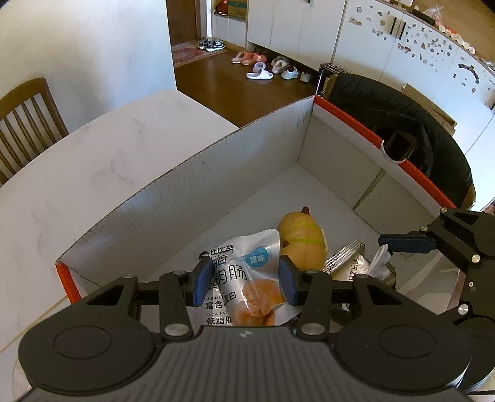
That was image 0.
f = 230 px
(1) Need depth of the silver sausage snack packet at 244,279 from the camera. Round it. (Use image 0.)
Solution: 6 inches
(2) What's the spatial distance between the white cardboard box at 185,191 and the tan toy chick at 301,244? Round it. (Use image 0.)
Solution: 4 inches
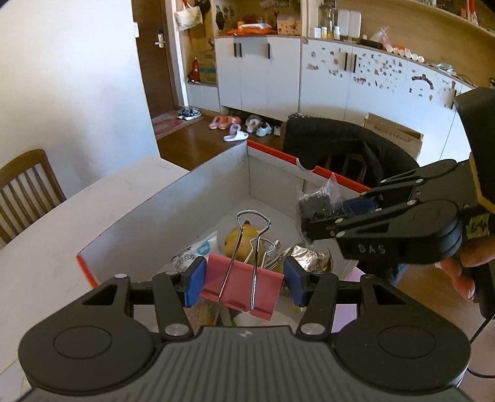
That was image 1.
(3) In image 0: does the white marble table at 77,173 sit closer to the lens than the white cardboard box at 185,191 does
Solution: no
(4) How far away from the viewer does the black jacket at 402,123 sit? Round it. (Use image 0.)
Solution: 16 inches
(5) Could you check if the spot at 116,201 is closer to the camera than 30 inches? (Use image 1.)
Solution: yes
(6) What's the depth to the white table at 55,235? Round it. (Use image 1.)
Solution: 14 inches
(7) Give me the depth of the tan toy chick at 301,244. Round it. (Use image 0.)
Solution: 8 inches
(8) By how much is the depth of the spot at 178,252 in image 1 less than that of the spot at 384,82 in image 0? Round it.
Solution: 36 inches
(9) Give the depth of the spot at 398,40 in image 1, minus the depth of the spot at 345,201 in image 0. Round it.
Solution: 33 inches
